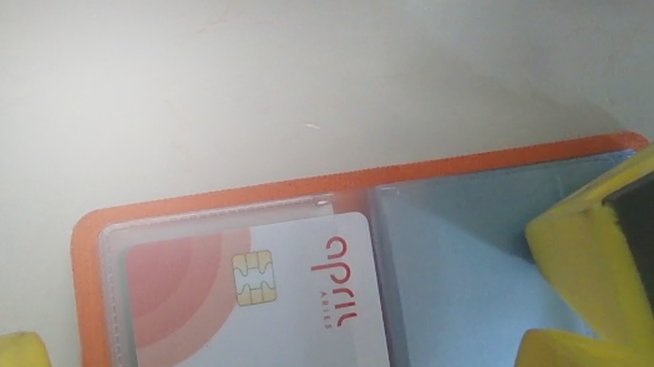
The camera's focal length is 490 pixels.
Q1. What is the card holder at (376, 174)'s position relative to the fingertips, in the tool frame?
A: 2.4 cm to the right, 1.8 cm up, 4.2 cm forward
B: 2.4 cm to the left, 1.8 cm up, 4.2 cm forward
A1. A

